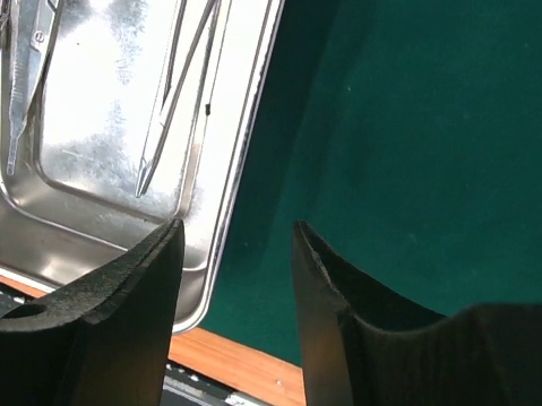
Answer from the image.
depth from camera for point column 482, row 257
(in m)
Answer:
0.214 metres.
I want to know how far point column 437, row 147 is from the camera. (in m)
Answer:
0.198 metres.
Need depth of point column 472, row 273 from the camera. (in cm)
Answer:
21.8 centimetres.
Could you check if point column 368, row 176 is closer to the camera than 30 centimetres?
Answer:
Yes.
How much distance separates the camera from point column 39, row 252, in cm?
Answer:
23.9 centimetres.
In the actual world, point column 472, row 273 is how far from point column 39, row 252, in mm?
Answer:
226 millimetres.
